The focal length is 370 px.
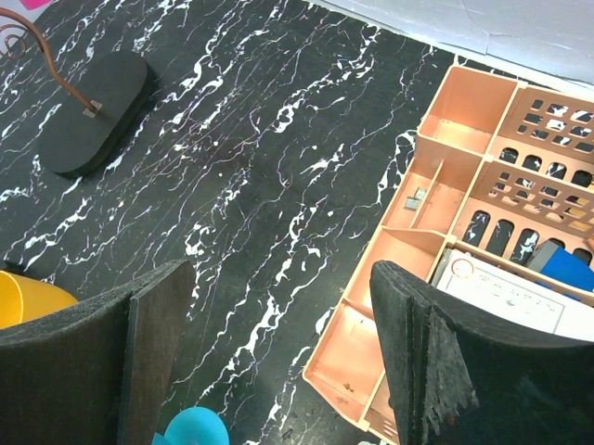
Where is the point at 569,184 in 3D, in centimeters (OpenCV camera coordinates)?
(21.6, -3.3, 28.7)

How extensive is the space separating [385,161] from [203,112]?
0.864 ft

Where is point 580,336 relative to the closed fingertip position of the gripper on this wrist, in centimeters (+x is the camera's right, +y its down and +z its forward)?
(20.8, 6.1, 10.6)

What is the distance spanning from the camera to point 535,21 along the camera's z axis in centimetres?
39.5

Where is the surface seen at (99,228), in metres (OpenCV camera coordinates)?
(-0.267, 0.004, 0.490)

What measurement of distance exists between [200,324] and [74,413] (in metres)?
0.359

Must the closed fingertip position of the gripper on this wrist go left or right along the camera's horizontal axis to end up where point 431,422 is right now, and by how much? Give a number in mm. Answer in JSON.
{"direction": "right", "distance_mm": 41}

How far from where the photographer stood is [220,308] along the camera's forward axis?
0.416 metres

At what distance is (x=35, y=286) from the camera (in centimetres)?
29.8

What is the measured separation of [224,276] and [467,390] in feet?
1.232

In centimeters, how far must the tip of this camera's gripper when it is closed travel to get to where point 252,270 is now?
27.7

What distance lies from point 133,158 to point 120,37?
0.246 m

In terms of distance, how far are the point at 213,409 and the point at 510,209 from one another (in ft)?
1.213

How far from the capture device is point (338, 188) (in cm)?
42.9

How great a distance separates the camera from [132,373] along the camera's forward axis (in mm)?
96

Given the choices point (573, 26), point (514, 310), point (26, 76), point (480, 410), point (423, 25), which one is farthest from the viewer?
point (26, 76)

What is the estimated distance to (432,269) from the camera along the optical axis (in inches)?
11.46

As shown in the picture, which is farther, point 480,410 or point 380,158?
point 380,158

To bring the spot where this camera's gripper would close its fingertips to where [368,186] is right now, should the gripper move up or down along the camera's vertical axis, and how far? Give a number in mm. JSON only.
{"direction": "up", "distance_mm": 62}

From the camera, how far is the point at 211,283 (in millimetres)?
428

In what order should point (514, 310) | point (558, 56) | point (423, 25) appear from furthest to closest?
point (423, 25)
point (558, 56)
point (514, 310)

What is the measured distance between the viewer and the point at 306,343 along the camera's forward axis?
1.254 feet

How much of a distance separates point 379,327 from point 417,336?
41 mm

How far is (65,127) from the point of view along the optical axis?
1.777 ft

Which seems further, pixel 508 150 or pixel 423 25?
pixel 423 25

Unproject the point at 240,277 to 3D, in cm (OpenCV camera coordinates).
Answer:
(-6.6, 6.0, 42.1)

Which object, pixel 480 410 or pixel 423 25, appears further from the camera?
pixel 423 25
